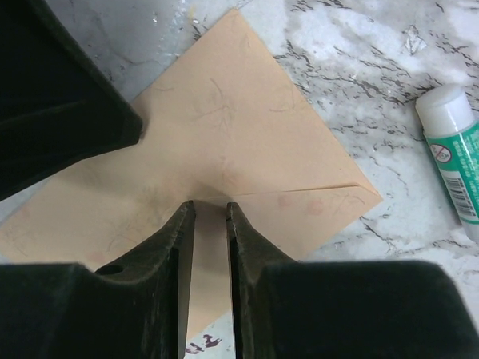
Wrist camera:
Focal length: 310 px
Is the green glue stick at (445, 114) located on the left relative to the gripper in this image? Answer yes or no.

No

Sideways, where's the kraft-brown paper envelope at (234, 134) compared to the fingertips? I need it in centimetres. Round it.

1 cm right

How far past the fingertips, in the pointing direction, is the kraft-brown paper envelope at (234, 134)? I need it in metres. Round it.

0.02 m

